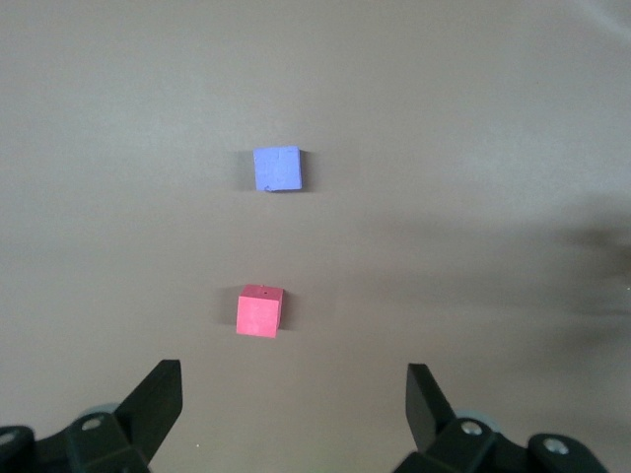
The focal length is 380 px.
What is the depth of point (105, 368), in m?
0.644
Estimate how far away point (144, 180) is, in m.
0.592
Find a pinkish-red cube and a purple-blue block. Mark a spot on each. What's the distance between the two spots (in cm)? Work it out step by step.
Pinkish-red cube: at (259, 301), depth ~ 56.3 cm
Purple-blue block: at (277, 165), depth ~ 53.0 cm
Gap in the image plane ~ 19.6 cm
Depth gap = 56.3 - 53.0 = 3.3 cm
Distance = sqrt(gap in the image plane**2 + depth gap**2) = sqrt(19.6**2 + 3.3**2) = 19.9 cm
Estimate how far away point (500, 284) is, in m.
0.615
